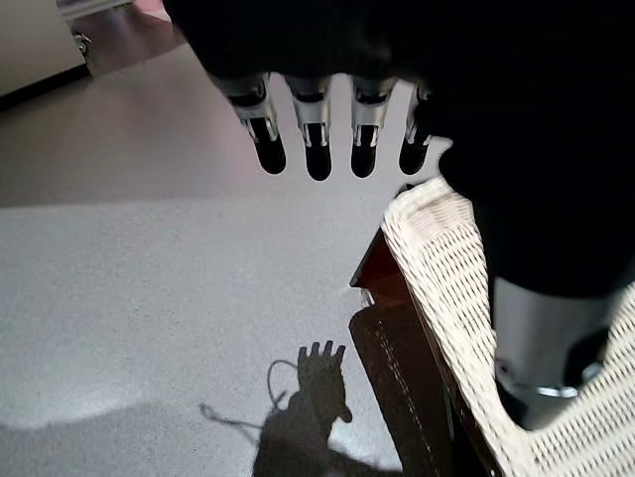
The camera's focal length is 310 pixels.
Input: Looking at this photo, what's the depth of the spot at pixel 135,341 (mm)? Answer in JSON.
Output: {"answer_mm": 566}
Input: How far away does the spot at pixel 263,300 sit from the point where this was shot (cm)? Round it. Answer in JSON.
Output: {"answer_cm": 61}
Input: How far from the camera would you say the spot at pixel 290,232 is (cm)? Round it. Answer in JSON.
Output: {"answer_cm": 69}
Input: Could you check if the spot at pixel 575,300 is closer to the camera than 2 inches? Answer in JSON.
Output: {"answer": false}
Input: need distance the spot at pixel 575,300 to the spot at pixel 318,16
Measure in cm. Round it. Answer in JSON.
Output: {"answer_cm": 8}
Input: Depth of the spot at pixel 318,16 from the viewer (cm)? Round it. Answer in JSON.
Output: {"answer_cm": 6}
